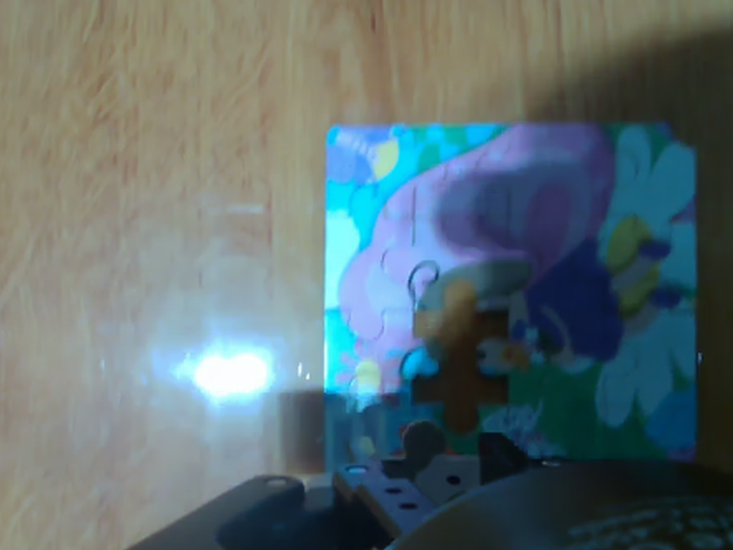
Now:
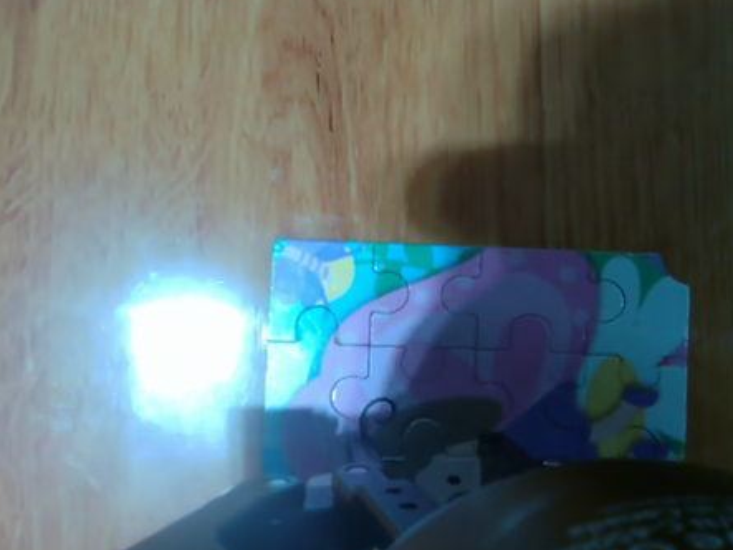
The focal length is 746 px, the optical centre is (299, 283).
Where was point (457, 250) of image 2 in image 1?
[488, 128]
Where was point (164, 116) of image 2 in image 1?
[229, 27]
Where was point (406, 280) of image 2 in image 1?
[444, 157]
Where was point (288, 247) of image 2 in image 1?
[340, 133]
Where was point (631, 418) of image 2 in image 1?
[646, 270]
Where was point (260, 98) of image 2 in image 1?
[311, 7]
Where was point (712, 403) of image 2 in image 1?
[720, 253]
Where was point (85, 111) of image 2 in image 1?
[161, 27]
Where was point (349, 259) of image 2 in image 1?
[394, 141]
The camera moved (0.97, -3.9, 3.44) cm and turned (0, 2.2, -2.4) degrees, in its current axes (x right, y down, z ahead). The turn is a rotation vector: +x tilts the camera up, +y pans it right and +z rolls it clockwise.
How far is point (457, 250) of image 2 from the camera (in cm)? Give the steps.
Match in image 1: (488, 128)
Lens distortion: small
Corrected for the turn = (488, 128) rotated by (0, -2.2, 2.4) degrees = (464, 137)
Shift in y = 137 - 250 = -113 px
Pixels from centre = 137 - 283 = -146 px
Depth = (focal length * move down - pixels from centre * move ahead) / shift = (746 * (-3.9) - (-146) * 3.44) / (-113) = (-2909.4 - (-502.24)) / (-113) = -2407.16 / (-113) = 21.3 cm
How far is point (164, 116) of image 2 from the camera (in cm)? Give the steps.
Match in image 1: (229, 27)
Lens distortion: small
Corrected for the turn = (229, 27) rotated by (0, -2.2, 2.4) degrees = (211, 23)
Shift in y = 23 - 116 = -93 px
Pixels from centre = 23 - 283 = -260 px
Depth = (focal length * move down - pixels from centre * move ahead) / shift = (746 * (-3.9) - (-260) * 3.44) / (-93) = (-2909.4 - (-894.4)) / (-93) = -2015 / (-93) = 21.7 cm
